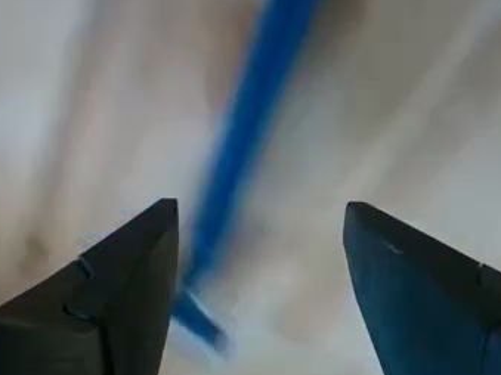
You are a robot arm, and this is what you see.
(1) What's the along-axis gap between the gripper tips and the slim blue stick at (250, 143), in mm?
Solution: It's 36 millimeters.
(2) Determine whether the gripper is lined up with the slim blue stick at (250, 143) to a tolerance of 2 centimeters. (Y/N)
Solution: Y
